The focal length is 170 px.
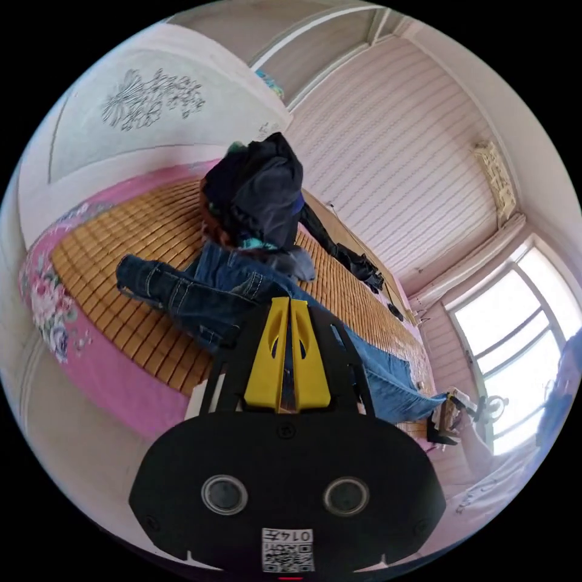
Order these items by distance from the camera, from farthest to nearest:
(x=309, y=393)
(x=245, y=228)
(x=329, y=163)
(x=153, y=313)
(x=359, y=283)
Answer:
1. (x=329, y=163)
2. (x=359, y=283)
3. (x=245, y=228)
4. (x=153, y=313)
5. (x=309, y=393)

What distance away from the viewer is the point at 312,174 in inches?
53.22

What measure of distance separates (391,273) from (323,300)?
5.439 feet

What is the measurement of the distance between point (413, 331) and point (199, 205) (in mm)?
1626

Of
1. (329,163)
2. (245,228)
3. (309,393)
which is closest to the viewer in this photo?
(309,393)

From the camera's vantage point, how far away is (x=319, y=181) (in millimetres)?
1383

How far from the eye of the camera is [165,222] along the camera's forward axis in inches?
12.43

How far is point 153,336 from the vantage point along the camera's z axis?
0.211 m

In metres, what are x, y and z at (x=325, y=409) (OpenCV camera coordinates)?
(0.013, 0.045, 0.060)

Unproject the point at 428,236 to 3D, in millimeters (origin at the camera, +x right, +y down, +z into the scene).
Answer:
(1480, -673, 1455)

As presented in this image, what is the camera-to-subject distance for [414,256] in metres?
1.664

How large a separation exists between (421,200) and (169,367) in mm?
2062

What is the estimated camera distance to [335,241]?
102.2 centimetres

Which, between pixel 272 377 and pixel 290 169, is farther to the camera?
pixel 290 169

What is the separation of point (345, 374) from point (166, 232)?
43.6 cm

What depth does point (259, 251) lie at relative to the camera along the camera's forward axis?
1.329 ft

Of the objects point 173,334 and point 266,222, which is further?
point 266,222

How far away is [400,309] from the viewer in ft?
4.057

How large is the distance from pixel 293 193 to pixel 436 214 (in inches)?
71.28

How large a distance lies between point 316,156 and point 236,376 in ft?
5.771

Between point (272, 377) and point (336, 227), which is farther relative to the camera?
point (336, 227)

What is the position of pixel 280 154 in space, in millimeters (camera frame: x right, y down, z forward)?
(-29, -336, 318)

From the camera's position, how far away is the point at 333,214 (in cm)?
146.6
